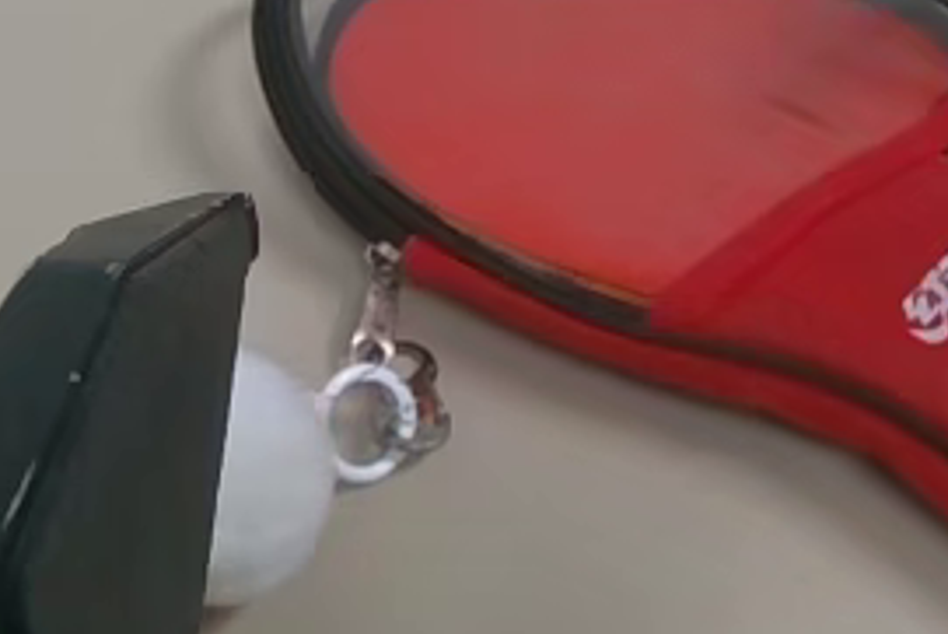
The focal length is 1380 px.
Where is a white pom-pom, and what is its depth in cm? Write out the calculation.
Position in the image: (278, 474)
Endpoints: (263, 590), (291, 378)
Apparent span = sqrt((291 - 263)^2 + (590 - 378)^2) = 214 px
True span ≈ 3.3 cm
Depth = focal length * true span / apparent span = 1380 * 3.3 / 214 = 21.3 cm
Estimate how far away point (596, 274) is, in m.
0.27
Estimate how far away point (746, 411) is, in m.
0.26
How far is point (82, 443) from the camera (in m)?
0.07
